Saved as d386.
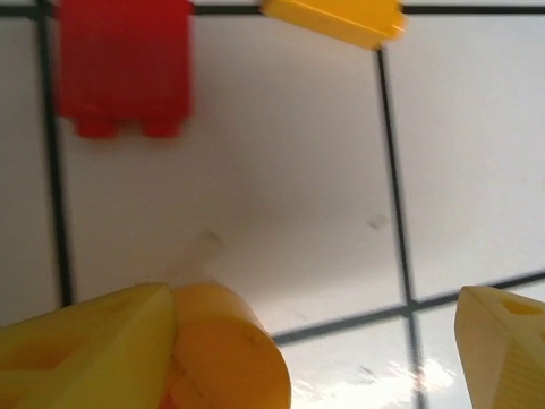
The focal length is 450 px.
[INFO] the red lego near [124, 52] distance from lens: 11.1 cm
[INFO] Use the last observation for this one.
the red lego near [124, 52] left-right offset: 4.7 cm to the left
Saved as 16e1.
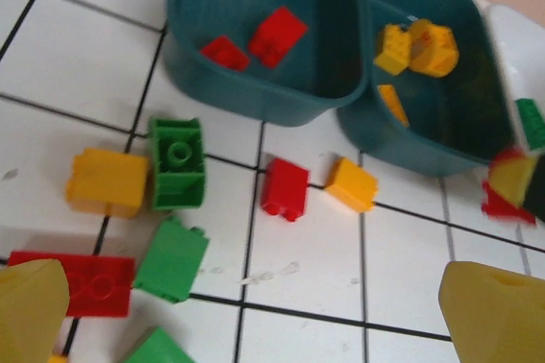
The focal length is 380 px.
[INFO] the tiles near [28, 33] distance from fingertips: 26.8 cm
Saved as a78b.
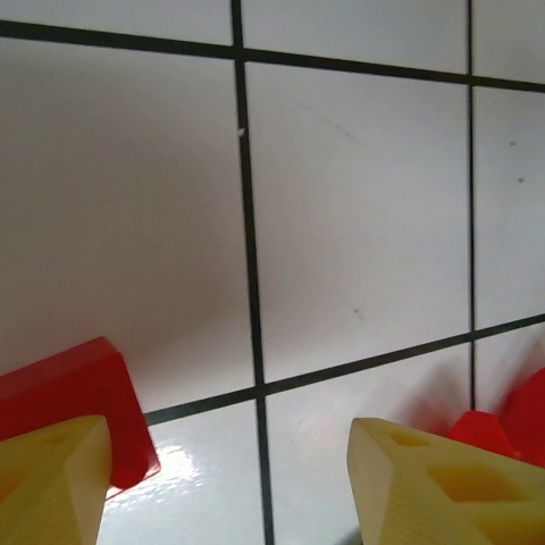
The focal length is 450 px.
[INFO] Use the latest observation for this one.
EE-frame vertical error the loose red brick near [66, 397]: 0.6 cm up
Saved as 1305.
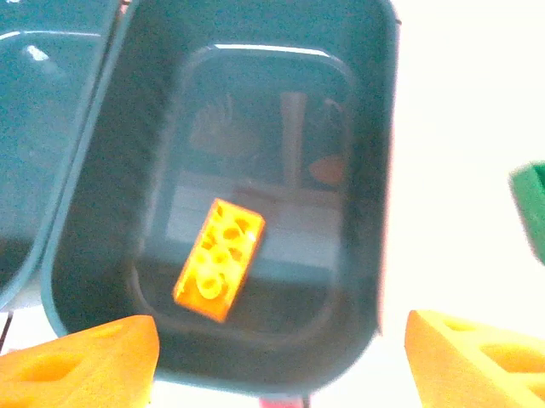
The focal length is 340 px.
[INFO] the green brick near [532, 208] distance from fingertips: 19.6 cm
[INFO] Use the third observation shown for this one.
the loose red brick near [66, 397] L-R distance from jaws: 3.5 cm to the left
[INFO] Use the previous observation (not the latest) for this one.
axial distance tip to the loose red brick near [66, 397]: 0.5 cm
